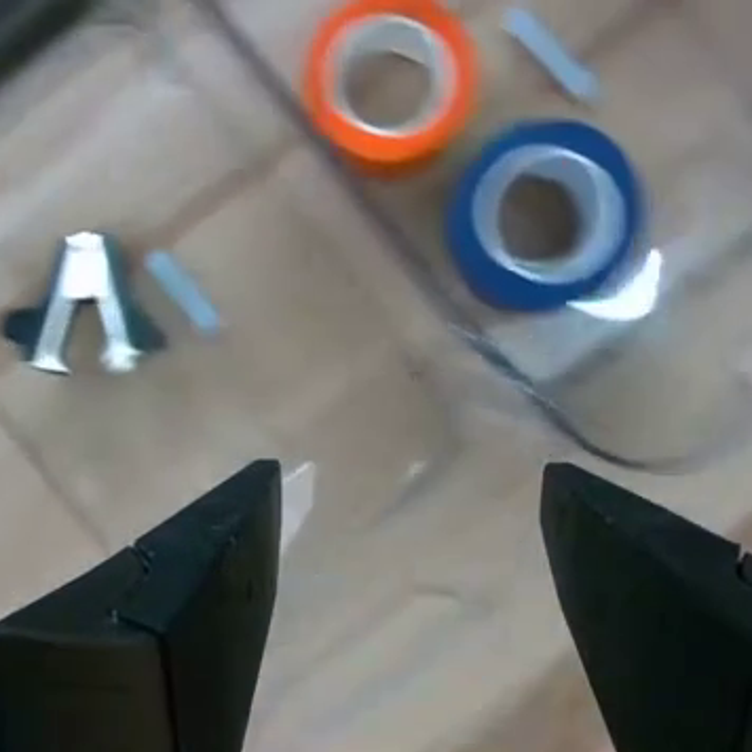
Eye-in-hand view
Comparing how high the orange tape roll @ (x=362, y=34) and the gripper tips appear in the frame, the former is higher.
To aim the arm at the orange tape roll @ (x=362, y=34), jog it 7 mm left and 90 mm up.
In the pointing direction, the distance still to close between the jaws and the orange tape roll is 175 mm.
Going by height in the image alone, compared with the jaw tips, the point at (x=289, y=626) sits lower.
